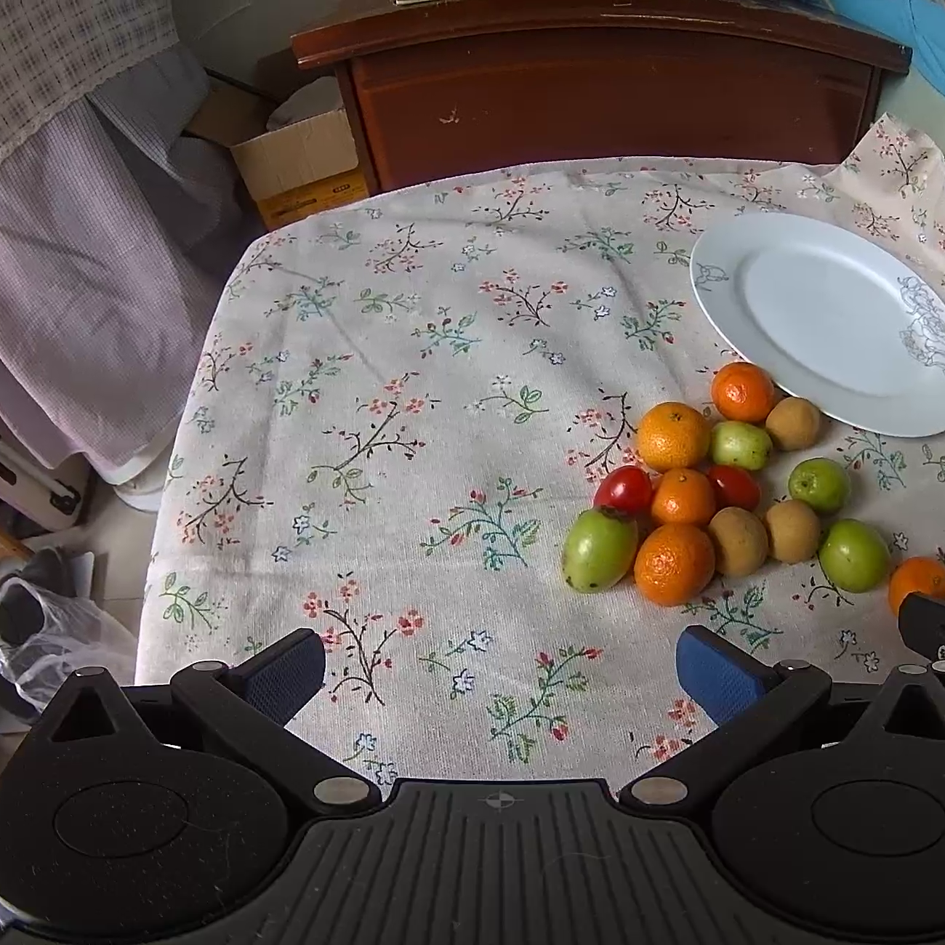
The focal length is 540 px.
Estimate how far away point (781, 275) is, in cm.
30.0
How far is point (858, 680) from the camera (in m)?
0.179
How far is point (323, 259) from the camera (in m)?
0.354
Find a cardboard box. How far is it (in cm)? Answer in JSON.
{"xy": [301, 169], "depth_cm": 44.0}
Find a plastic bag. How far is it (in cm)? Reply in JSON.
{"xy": [78, 634], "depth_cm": 43.1}
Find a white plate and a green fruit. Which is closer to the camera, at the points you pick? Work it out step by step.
White plate: pixel (810, 300), depth ≈ 29.0 cm
Green fruit: pixel (600, 549), depth ≈ 19.9 cm
Compare the depths: 19.9 < 29.0
Answer: green fruit
